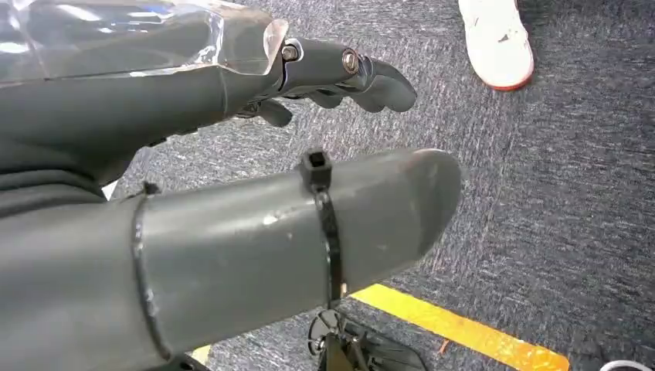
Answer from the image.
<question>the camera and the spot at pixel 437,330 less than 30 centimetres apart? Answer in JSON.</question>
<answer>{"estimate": false}</answer>
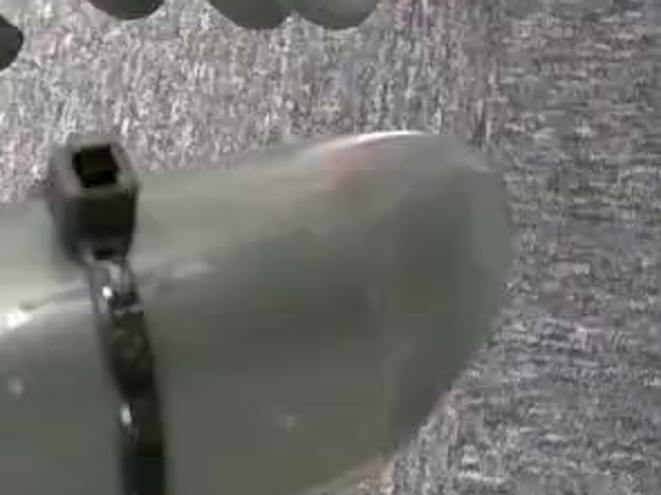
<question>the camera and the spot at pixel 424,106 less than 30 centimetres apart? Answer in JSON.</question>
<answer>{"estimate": false}</answer>
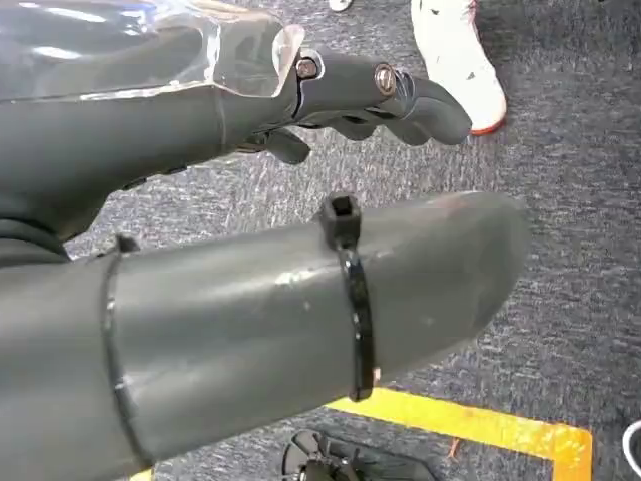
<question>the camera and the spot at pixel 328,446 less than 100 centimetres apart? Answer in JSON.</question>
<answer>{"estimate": true}</answer>
